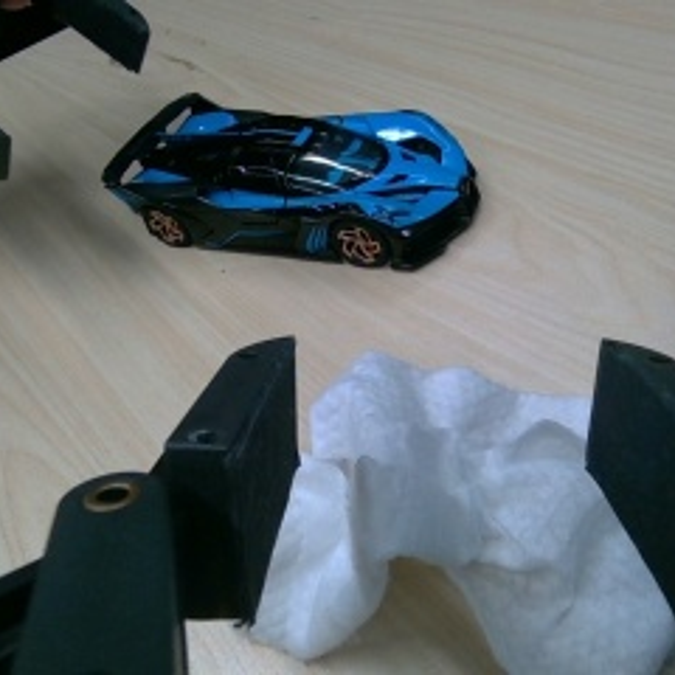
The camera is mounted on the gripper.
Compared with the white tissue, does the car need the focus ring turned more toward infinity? Yes.
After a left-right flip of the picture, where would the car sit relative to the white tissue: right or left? Right.
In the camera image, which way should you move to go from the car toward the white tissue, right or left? Right.
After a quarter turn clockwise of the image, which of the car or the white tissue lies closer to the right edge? The car.
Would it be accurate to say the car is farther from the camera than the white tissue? Yes.
